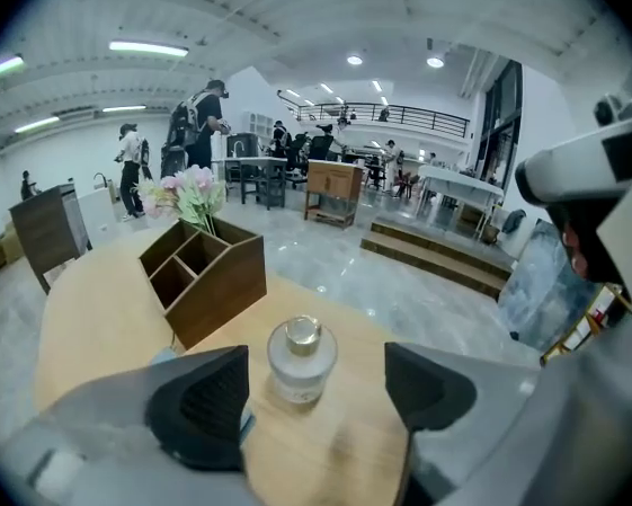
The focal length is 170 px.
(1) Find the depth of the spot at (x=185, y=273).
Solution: Maybe 202 mm.
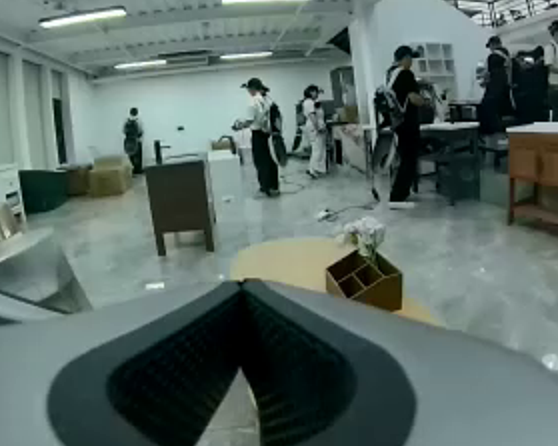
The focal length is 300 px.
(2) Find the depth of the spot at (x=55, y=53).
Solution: Maybe 3644 mm.
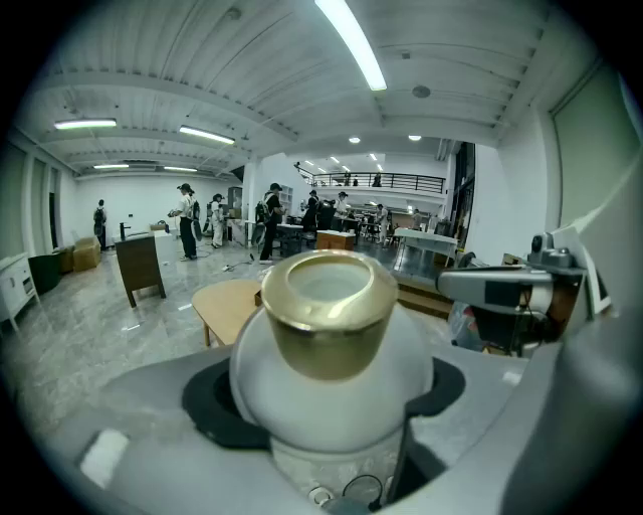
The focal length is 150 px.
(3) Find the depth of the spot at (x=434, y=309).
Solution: Maybe 1649 mm.
